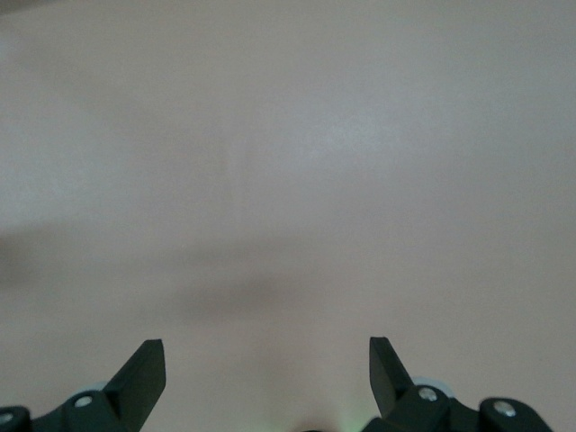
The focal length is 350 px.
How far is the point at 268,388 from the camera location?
72.6 centimetres

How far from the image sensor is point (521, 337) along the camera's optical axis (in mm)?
694

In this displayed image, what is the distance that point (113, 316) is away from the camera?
0.719 m

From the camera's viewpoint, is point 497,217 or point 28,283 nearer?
point 497,217

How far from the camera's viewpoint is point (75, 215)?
0.699 m

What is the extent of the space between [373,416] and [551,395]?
14.30 inches

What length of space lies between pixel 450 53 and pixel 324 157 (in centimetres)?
29.9

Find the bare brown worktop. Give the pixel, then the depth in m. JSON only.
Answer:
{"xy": [288, 162], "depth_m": 0.672}

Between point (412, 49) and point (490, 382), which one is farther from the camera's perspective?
point (490, 382)

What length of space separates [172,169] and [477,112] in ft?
1.942

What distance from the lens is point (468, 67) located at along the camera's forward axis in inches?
25.18

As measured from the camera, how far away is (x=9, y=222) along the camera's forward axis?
2.313 feet

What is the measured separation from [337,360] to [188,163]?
1.632ft

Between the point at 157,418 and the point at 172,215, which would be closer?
the point at 172,215

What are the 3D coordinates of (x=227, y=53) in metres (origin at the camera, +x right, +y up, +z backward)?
(-0.119, 0.309, -0.652)

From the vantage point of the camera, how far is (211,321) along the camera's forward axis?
2.340 ft

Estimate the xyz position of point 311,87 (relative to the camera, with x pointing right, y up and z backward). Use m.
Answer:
(0.041, 0.244, -0.654)

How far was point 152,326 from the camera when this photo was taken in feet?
2.358
